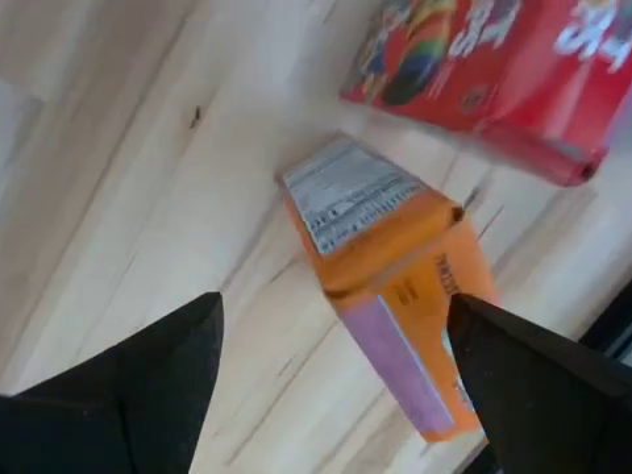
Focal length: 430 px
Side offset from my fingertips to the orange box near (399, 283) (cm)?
About 1.4 cm right, I think.
